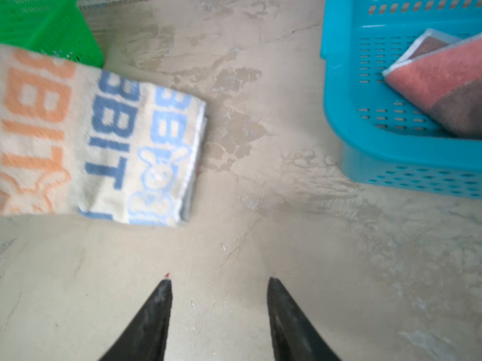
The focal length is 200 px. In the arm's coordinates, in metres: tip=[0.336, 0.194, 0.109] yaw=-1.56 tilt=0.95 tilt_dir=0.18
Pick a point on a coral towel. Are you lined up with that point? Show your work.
Coral towel: at (459, 81)
Where the gripper would land, going straight down: (242, 290)
Offset right in the image ≈ 0.189 m
Offset up in the image ≈ 0.139 m
Image right, in the arm's axes = (cos(yaw), sin(yaw)) = (cos(-1.56), sin(-1.56)) = (0.011, -1.000)
Image up, in the arm's axes = (-sin(yaw), cos(yaw)) = (1.000, 0.011)
Move = offset right × image right + offset up × image up = 0.189 × (0.011, -1.000) + 0.139 × (1.000, 0.011) = (0.141, -0.187) m
Target = tip + move = (0.336, 0.194) + (0.141, -0.187) = (0.477, 0.007) m
Distance to move = √(0.141² + (-0.187)²) = 0.234 m
Lined up (within 0.02 m)? 0.234 ≥ 0.02, so no
